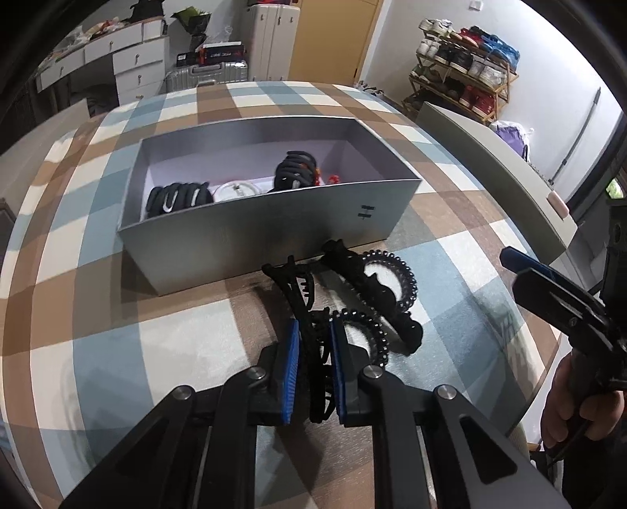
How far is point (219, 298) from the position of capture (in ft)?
0.464

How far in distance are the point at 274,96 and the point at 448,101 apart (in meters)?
1.458

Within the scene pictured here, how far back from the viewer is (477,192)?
11.86 inches

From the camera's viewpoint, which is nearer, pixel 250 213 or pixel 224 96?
pixel 250 213

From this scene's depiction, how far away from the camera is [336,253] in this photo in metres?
0.152

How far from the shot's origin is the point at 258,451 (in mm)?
98

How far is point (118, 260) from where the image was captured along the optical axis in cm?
13.8

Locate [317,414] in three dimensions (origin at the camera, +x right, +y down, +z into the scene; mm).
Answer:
(2, 72, 103)

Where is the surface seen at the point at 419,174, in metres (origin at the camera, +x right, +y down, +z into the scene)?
(0.138, -0.122, 0.278)

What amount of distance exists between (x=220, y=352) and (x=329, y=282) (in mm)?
84

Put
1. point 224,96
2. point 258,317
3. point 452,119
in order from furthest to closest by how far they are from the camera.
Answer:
point 452,119 > point 224,96 > point 258,317

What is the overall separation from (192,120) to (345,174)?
243mm

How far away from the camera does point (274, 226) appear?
12.6 cm

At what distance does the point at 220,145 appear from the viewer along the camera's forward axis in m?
0.159

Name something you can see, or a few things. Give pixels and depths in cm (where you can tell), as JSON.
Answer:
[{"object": "grey box", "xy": [274, 235], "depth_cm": 13.3}, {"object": "black spiral hair tie", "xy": [365, 333]}, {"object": "long black clip", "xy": [372, 290], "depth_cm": 14.4}]

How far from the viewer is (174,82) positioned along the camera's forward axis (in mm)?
834

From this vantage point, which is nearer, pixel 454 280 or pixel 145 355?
pixel 145 355

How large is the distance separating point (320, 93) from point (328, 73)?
2.003m
